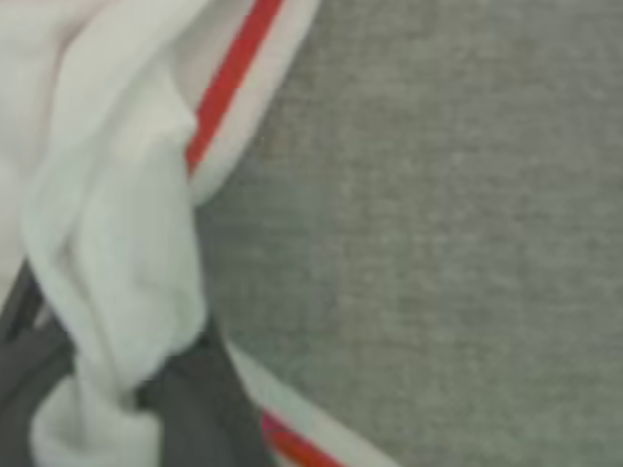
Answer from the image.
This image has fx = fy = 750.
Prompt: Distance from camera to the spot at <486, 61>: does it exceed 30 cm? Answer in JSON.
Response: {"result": false}

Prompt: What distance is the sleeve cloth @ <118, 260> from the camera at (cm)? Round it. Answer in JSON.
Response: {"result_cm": 8}

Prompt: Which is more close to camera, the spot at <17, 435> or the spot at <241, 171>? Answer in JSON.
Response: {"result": "spot at <17, 435>"}

